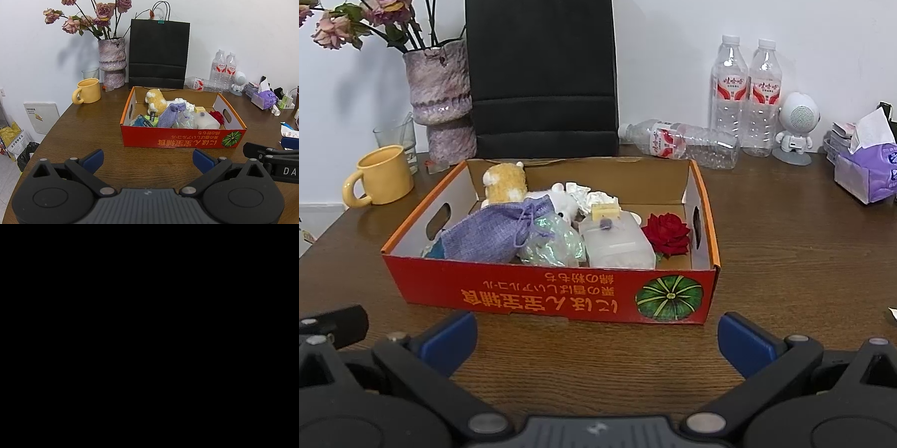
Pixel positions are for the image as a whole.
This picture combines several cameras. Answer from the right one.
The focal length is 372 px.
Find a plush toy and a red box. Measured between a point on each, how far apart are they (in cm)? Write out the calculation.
Plush toy: at (504, 181), depth ≈ 45.4 cm
Red box: at (548, 299), depth ≈ 33.0 cm
Difference in the image plane ≈ 14.1 cm
Depth difference = 45.4 - 33.0 = 12.4 cm
Straight-line distance = √(difference in the image plane² + depth difference²) = √(14.1² + 12.4²) = 18.8 cm
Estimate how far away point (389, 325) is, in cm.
34.4
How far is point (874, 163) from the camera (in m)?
0.470
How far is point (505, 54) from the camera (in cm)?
55.7
